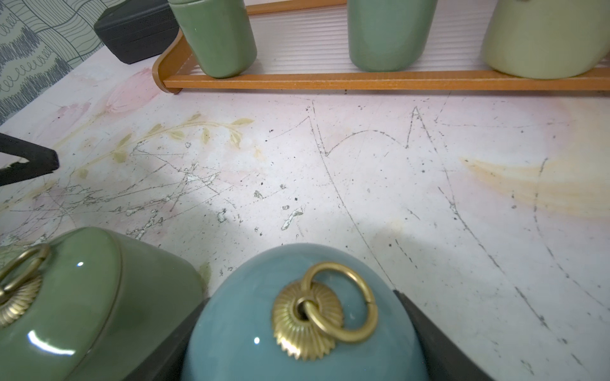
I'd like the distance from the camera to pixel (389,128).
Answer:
8.1 inches
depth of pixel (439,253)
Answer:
5.8 inches
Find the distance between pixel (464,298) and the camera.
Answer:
5.2 inches
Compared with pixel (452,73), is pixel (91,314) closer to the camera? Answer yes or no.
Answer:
yes
